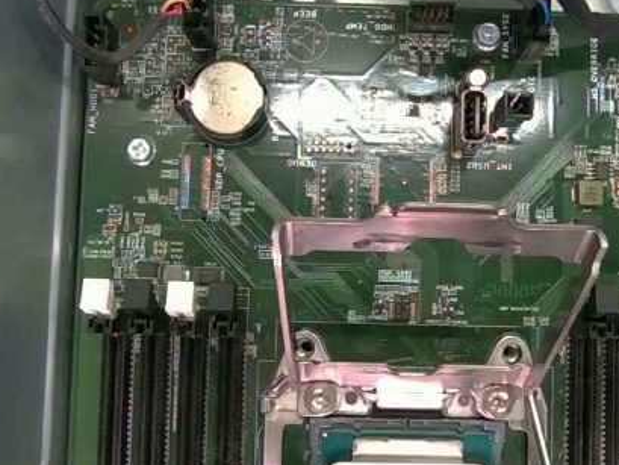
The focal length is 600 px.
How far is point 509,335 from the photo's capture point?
158 mm

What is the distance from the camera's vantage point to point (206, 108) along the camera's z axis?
16.6cm

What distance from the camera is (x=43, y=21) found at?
0.518 ft

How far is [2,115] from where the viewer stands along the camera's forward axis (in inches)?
5.53

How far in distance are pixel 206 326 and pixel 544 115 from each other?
0.358 feet

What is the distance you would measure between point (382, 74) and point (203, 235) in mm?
67

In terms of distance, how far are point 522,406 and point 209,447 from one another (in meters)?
0.085

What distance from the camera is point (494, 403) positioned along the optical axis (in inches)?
6.06

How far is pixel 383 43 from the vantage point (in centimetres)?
17.1

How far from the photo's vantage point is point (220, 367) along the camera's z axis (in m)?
0.160

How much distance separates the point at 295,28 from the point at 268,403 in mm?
104

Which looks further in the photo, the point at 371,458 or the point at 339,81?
the point at 339,81

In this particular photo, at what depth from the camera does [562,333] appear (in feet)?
0.509

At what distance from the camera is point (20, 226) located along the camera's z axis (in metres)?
0.147

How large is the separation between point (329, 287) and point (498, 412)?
57 millimetres

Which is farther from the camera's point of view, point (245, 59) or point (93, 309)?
point (245, 59)

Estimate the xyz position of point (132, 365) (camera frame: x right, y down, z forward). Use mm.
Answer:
(-47, 35, 161)

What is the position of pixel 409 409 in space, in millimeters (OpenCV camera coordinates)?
(26, 47, 155)

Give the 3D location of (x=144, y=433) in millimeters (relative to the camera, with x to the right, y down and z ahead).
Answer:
(-43, 53, 158)

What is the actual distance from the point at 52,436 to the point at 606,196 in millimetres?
162
